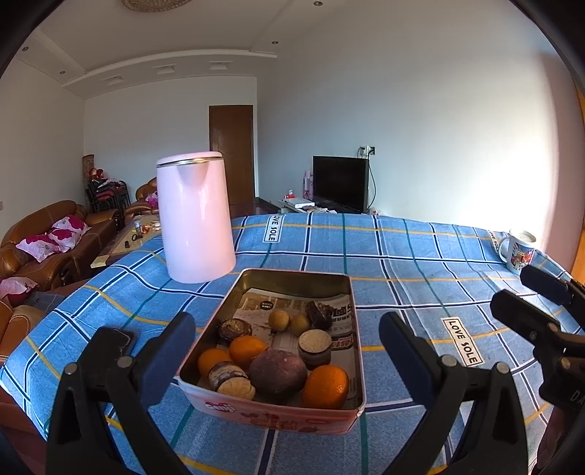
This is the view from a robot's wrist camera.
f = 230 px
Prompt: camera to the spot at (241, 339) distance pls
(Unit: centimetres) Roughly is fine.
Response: 21

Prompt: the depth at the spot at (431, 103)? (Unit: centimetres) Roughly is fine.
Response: 100

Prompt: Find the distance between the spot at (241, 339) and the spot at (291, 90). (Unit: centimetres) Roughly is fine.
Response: 328

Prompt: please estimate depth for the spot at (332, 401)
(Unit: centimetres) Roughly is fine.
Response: 14

